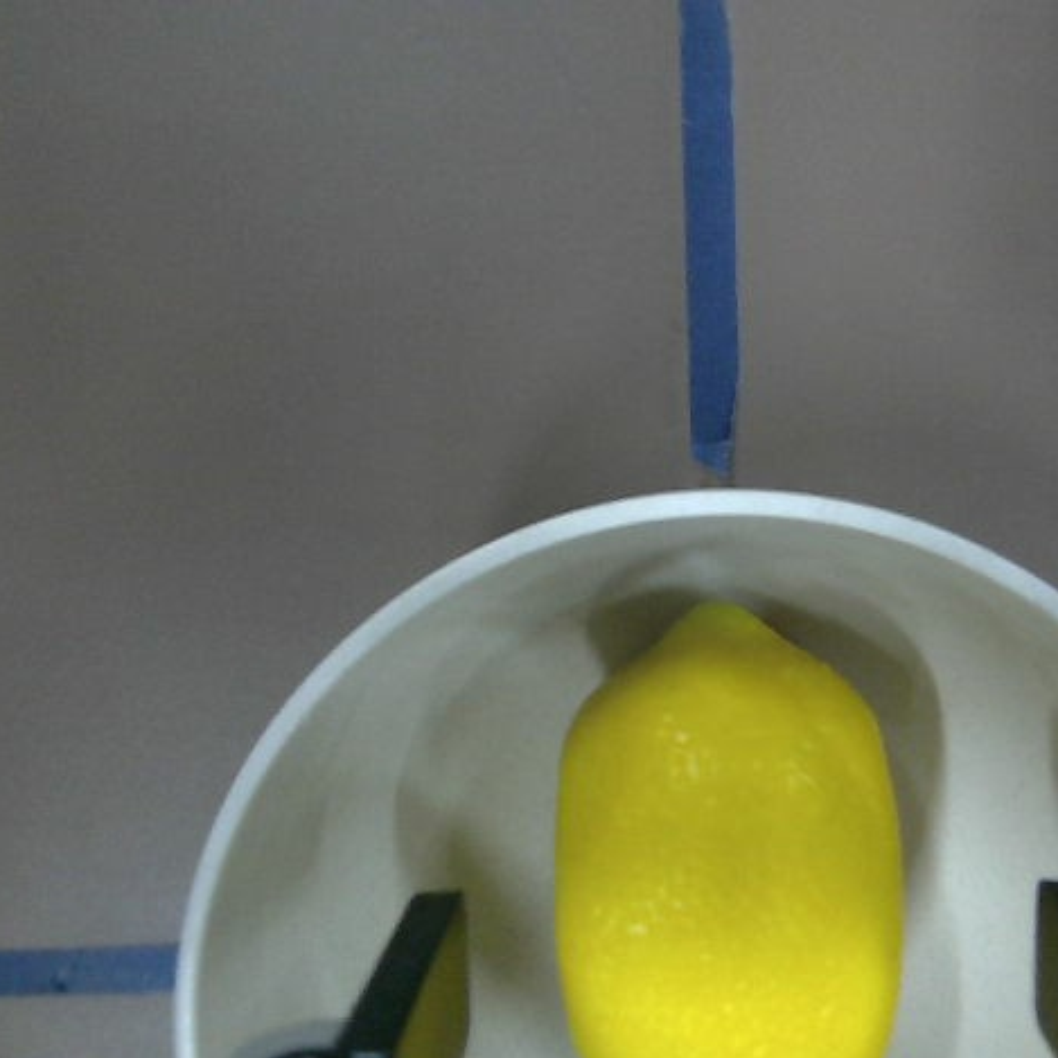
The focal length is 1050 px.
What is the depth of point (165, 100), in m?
0.20
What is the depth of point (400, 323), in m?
0.21
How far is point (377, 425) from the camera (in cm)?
20.8
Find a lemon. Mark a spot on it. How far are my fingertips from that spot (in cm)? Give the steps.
Where the fingertips would meet: at (745, 919), depth ≈ 16.0 cm
Lemon: at (732, 901), depth ≈ 15.9 cm
Ahead = object depth - fingertip depth = 15.9 - 16.0 = -0.1 cm
Right of the fingertips ≈ -0.2 cm
Down from the fingertips ≈ -0.3 cm
Distance = sqrt(ahead^2 + right^2 + down^2) = sqrt((-0.1)^2 + (-0.2)^2 + (-0.3)^2) = 0.4 cm
